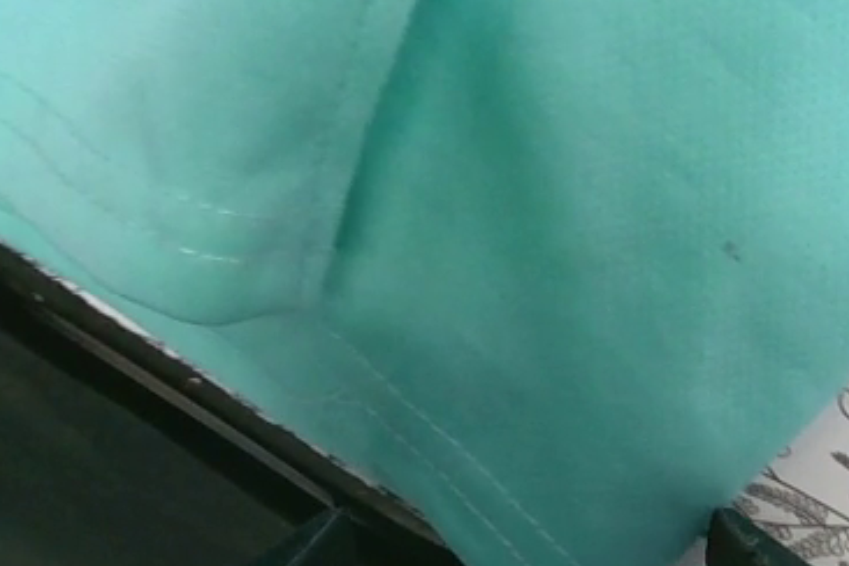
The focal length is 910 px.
### How far am I from the teal cloth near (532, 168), measured at the fingertips? No need to be exact. Tell me briefly.
0.06 metres from the fingertips.

